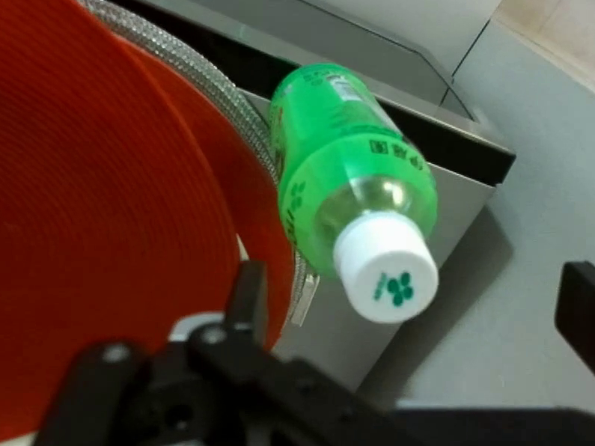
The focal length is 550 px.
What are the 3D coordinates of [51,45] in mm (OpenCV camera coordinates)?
(-108, -79, 245)

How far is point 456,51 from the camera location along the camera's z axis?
0.644m

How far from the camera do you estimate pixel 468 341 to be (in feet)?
1.564

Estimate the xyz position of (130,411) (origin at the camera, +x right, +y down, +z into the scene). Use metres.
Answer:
(-0.030, 0.034, 0.101)

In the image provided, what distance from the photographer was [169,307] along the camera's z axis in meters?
0.366

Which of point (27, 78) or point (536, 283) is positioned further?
point (536, 283)

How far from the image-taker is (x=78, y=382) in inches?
3.97

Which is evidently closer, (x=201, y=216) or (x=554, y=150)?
(x=201, y=216)

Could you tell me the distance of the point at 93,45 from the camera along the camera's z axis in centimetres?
24.3

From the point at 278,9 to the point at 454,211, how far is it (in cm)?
25.7

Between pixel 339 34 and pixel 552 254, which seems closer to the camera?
pixel 552 254

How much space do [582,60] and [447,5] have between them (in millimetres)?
998

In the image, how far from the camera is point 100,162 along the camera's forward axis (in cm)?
28.9

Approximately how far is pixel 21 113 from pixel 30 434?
287 mm

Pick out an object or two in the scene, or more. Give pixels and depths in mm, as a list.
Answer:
- red plate (19, 212): 315 mm

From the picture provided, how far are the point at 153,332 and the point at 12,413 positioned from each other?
13.5 centimetres

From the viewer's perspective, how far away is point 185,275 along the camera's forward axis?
342 mm

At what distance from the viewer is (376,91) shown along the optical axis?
14.97 inches
